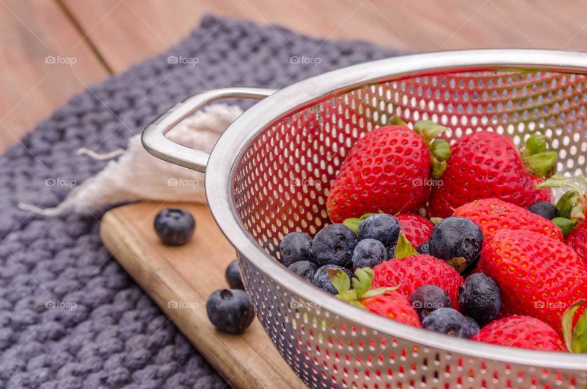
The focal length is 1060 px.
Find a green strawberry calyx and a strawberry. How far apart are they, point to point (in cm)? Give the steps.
Green strawberry calyx: pixel (357, 285), depth ~ 30.3 cm
Strawberry: pixel (490, 172), depth ~ 37.0 cm
Difference in the image plane ~ 6.1 cm
Depth difference = 37.0 - 30.3 = 6.7 cm
Straight-line distance = sqrt(difference in the image plane**2 + depth difference**2) = sqrt(6.1**2 + 6.7**2) = 9.1 cm
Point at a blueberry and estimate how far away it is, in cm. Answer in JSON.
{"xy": [457, 241], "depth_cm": 33.1}
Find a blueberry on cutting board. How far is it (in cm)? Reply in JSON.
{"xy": [230, 311], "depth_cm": 38.0}
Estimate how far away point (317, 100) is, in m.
0.377
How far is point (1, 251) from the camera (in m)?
0.439
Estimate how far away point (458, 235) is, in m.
0.331
